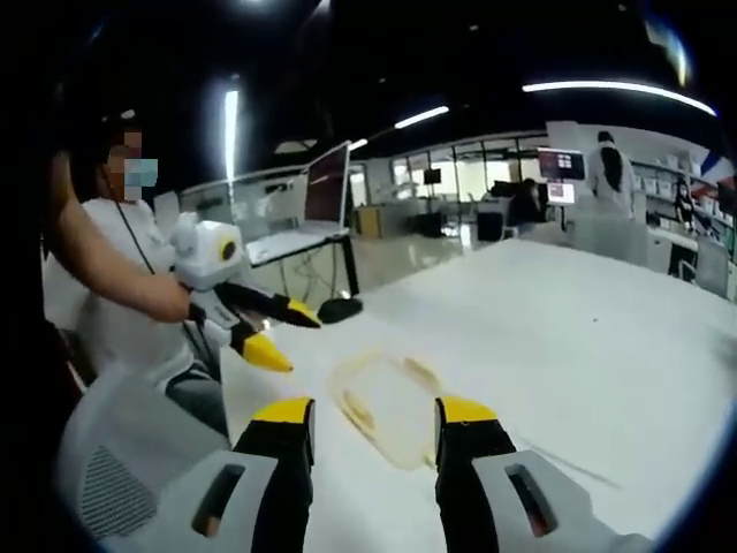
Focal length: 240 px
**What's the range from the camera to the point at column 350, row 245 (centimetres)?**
It's about 84.0 cm away.

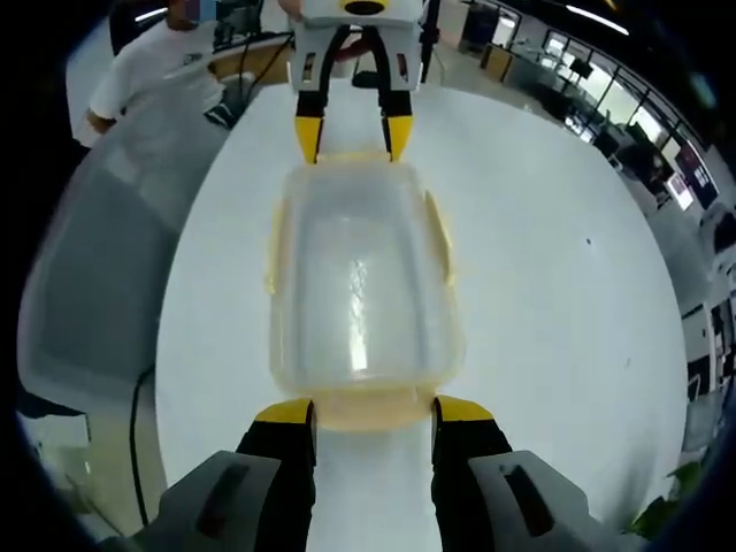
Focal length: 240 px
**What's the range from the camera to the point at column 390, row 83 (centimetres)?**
It's about 14.1 cm away.

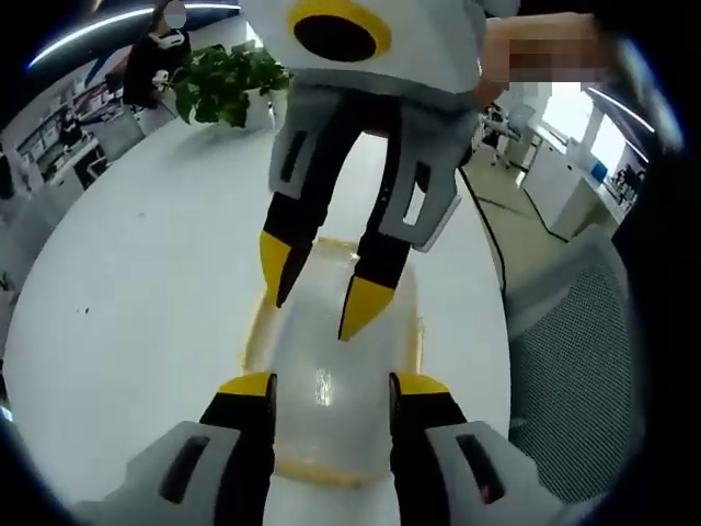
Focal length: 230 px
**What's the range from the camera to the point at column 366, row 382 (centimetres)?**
It's about 19.3 cm away.

